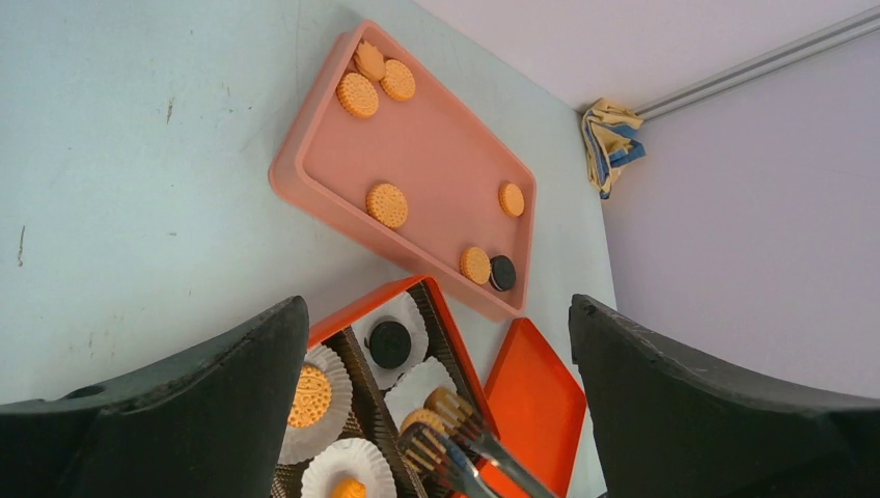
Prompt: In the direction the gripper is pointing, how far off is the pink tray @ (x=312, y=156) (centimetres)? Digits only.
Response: 25.6

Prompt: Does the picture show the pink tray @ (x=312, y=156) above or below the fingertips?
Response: above

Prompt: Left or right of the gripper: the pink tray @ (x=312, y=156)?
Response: left

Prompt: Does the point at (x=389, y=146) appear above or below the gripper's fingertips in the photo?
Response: above

